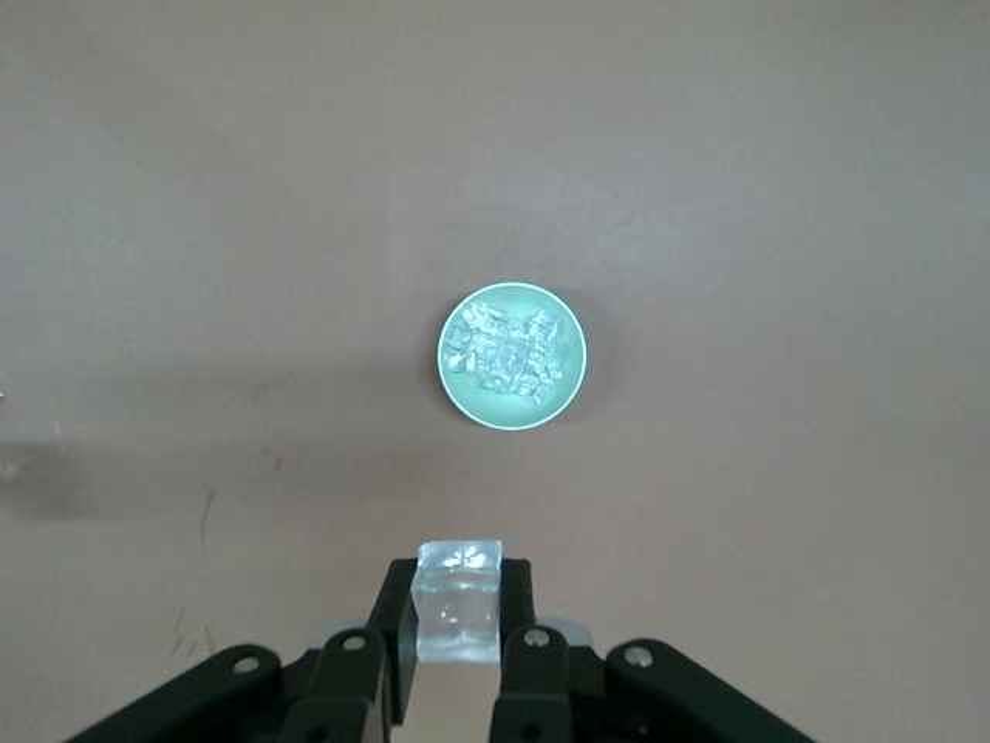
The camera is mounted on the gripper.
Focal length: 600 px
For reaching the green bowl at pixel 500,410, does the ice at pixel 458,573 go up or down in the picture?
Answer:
up
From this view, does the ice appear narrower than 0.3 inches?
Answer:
No
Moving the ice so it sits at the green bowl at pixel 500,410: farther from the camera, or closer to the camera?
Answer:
farther
